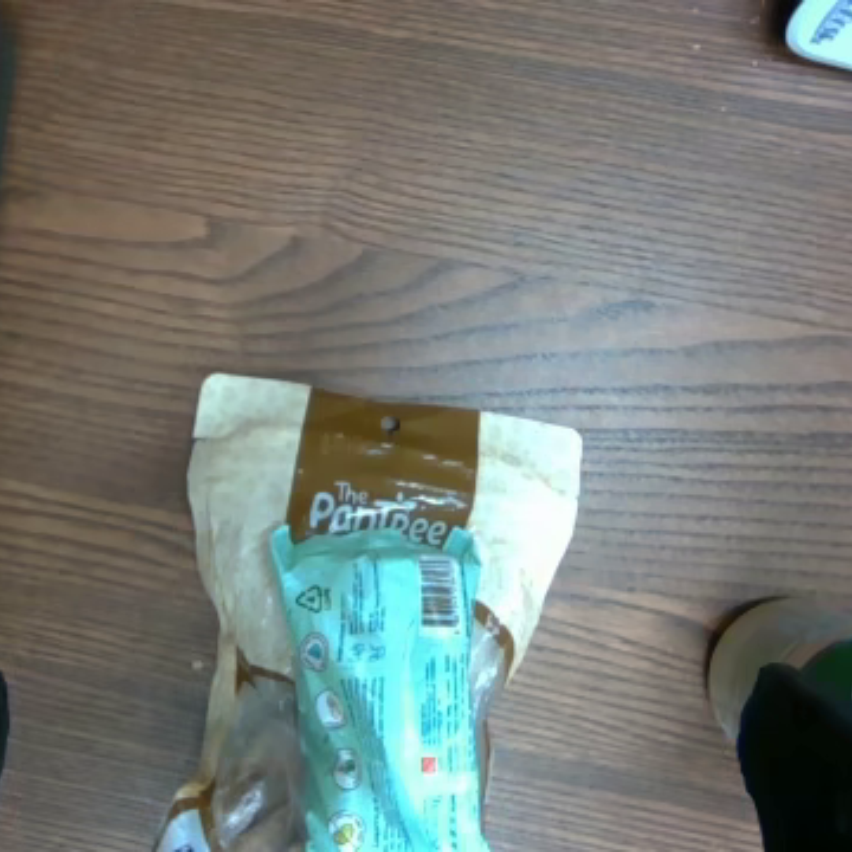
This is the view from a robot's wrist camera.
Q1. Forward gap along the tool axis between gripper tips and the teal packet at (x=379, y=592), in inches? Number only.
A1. 5.6

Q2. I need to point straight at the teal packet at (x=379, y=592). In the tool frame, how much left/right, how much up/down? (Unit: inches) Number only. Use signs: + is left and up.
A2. [-0.2, -3.8]

